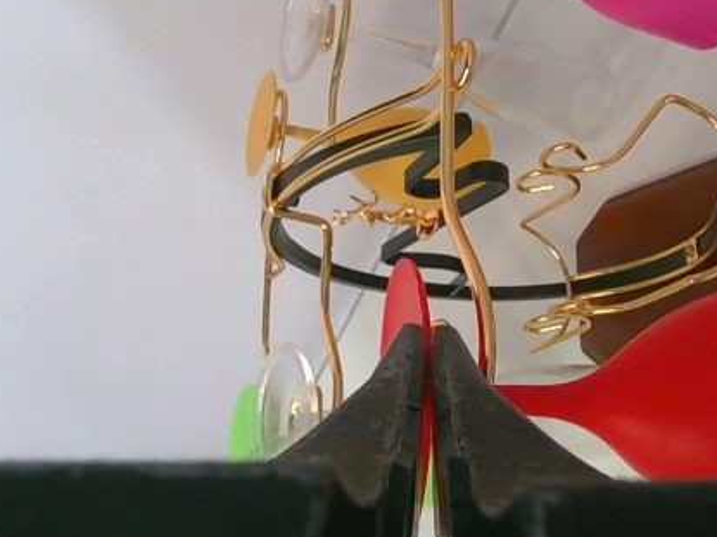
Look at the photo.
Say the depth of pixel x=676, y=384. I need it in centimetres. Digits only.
16.8
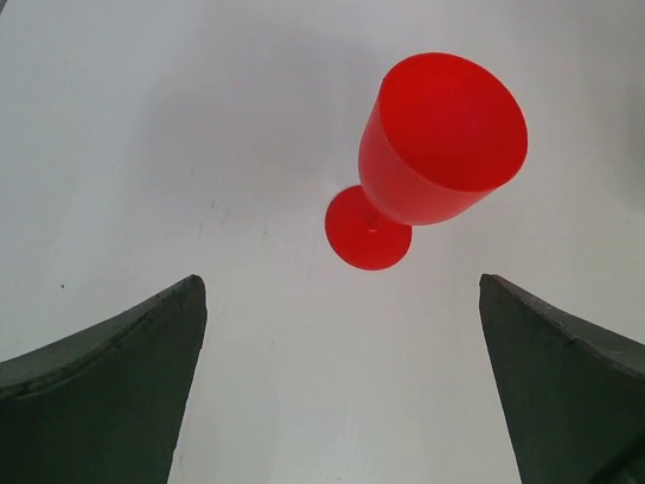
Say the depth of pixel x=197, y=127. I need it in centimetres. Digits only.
38.9
